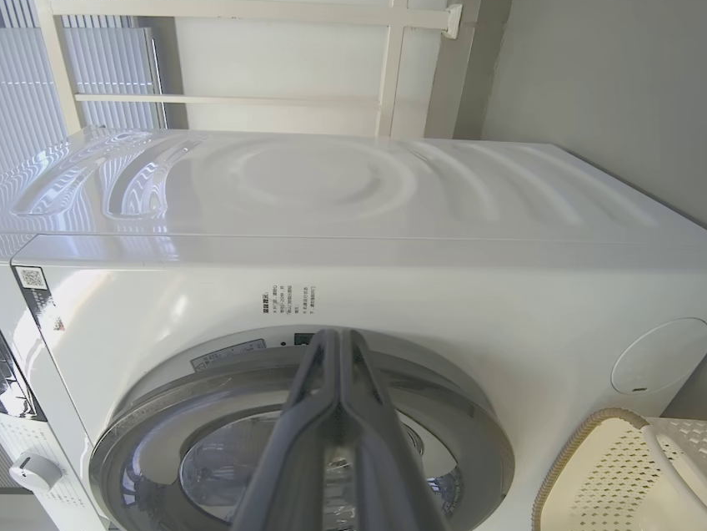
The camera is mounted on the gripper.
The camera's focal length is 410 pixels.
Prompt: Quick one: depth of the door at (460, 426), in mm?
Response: 372 mm

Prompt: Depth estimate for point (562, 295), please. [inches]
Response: 14.3 in

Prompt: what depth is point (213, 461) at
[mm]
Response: 427 mm

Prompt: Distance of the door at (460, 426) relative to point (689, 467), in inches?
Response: 7.5 in

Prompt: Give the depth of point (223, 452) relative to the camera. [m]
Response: 0.421 m

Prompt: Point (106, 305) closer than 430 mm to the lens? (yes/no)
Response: yes

